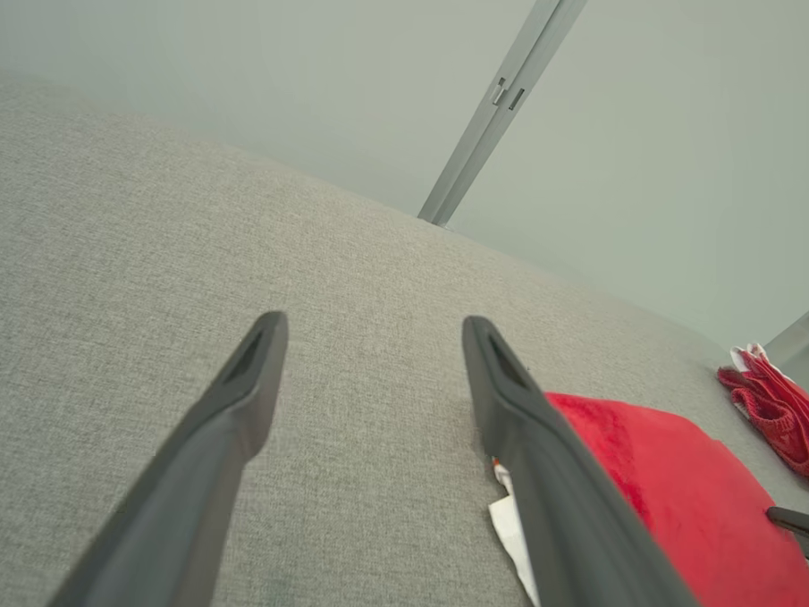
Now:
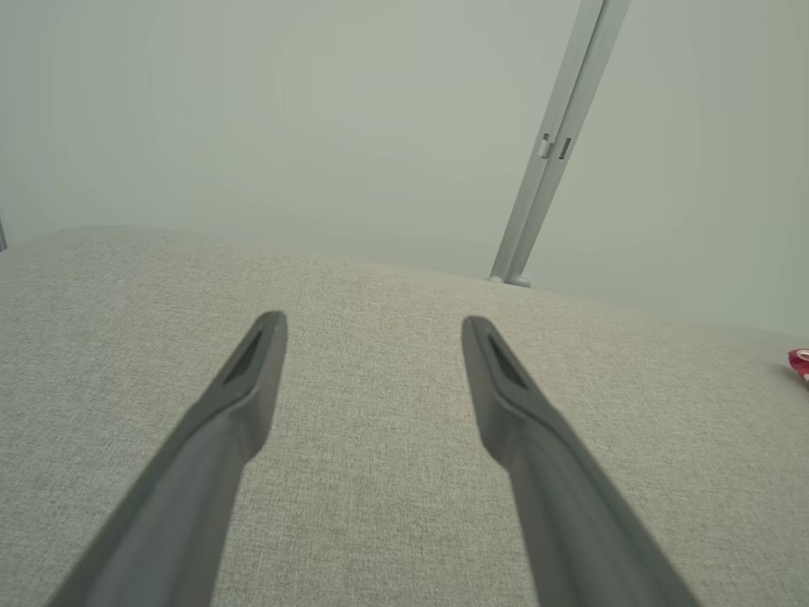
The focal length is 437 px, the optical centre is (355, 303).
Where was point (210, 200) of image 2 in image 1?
[116, 66]
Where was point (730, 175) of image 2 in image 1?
[655, 163]
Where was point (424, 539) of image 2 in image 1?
[318, 481]
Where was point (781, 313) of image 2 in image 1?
[661, 300]
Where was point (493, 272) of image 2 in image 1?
[421, 214]
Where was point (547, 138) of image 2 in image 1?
[502, 83]
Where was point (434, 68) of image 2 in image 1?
out of view
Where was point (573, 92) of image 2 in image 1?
[538, 39]
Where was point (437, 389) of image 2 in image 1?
[354, 319]
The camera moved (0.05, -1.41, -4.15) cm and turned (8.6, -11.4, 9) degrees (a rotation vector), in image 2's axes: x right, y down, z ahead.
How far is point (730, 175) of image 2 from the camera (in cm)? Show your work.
Match in image 1: (655, 163)
Lens distortion: too large to triangulate
Depth ≈ 71.9 cm
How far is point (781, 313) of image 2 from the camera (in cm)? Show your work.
Match in image 1: (661, 300)
Lens distortion: too large to triangulate
Depth ≈ 84.0 cm
